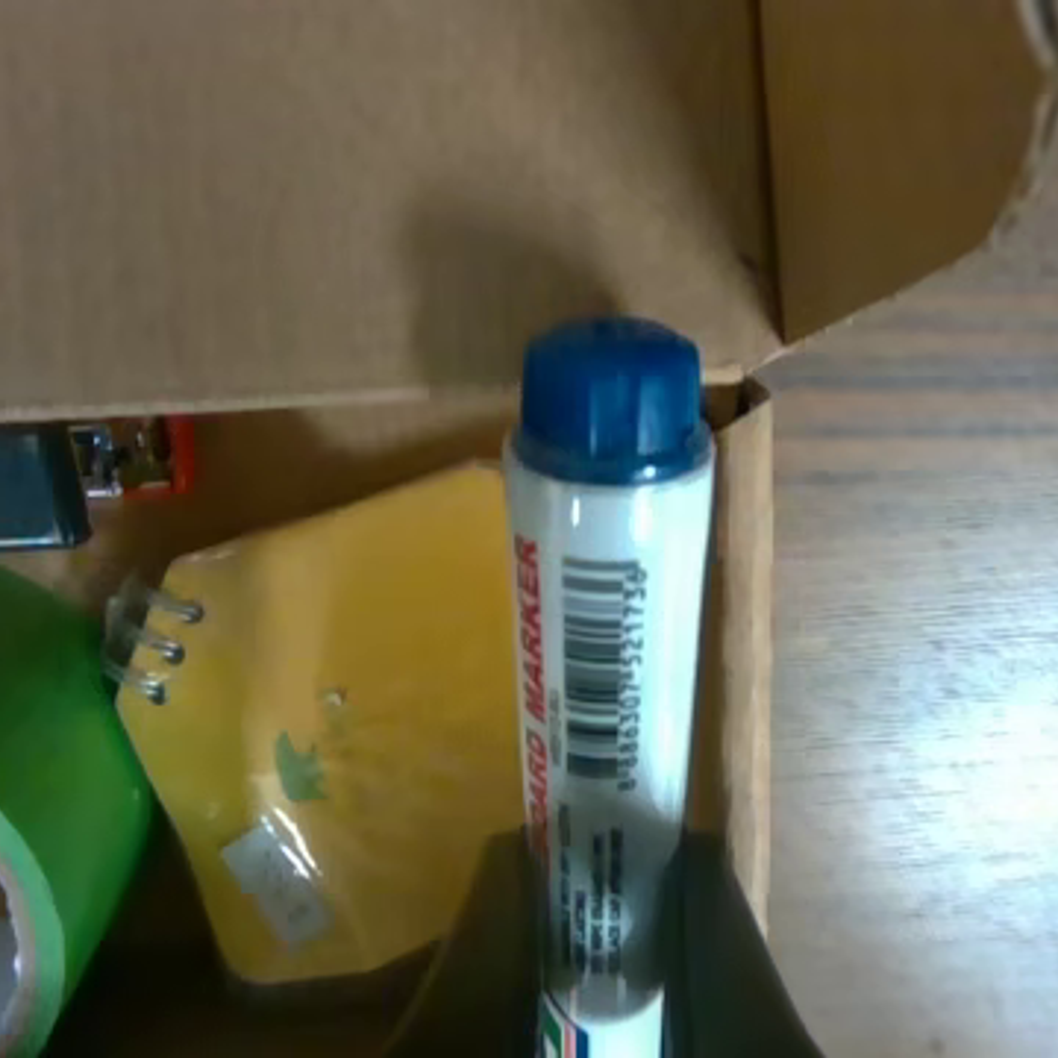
Question: The blue cap — how wide is it in reality? Tell me briefly.
Answer: The blue cap has a width of 13 millimeters.

